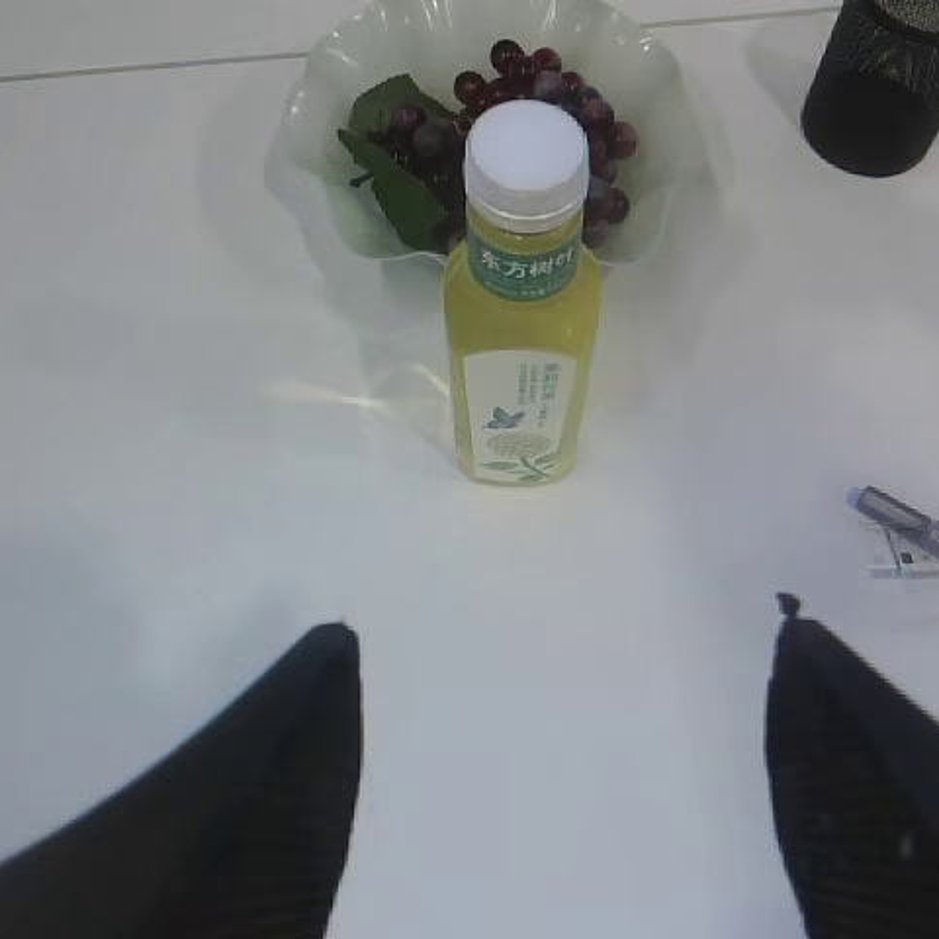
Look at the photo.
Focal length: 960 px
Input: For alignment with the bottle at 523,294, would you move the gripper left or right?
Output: Left.
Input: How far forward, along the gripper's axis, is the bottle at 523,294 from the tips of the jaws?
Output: 9.3 inches.
